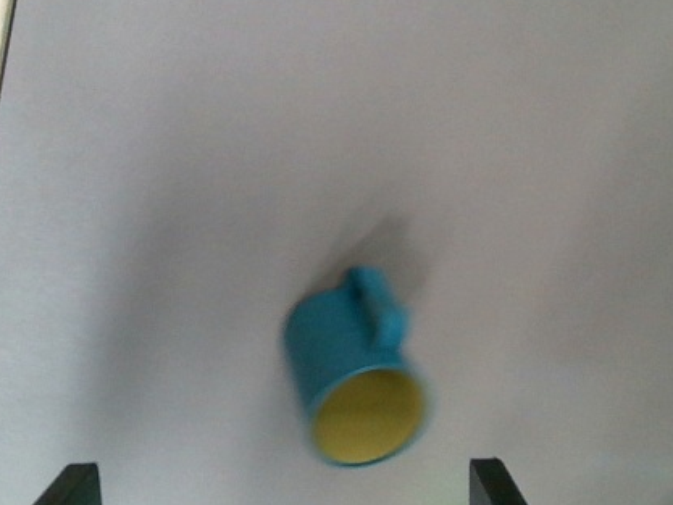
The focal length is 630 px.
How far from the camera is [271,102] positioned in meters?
0.377

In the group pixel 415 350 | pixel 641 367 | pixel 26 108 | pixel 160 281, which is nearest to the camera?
pixel 26 108

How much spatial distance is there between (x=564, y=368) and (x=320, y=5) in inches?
14.28

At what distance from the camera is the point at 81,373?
0.423 meters

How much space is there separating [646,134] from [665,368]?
23.8 cm

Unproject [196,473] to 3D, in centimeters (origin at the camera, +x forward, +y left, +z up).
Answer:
(49.0, 11.0, -17.3)

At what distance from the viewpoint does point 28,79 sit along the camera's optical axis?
33.5 centimetres

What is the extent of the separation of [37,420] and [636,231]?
0.465m

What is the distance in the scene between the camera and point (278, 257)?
0.420 m

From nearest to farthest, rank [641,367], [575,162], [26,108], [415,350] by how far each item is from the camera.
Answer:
[26,108], [575,162], [415,350], [641,367]

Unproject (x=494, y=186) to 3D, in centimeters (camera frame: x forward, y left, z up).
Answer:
(44.4, -11.2, 4.7)

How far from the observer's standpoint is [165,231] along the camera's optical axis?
0.392 meters

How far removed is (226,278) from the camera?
1.368 ft

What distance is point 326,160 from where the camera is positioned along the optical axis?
15.88 inches

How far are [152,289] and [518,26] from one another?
0.953ft

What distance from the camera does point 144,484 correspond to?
483mm

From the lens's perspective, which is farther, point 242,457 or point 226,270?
point 242,457

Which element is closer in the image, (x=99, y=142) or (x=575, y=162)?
(x=99, y=142)

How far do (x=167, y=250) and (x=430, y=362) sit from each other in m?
0.224

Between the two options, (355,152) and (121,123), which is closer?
(121,123)

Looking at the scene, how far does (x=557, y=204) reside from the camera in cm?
46.3

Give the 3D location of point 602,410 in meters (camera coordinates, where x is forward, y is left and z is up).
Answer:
(0.574, -0.243, -0.145)

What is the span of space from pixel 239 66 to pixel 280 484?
0.339 m
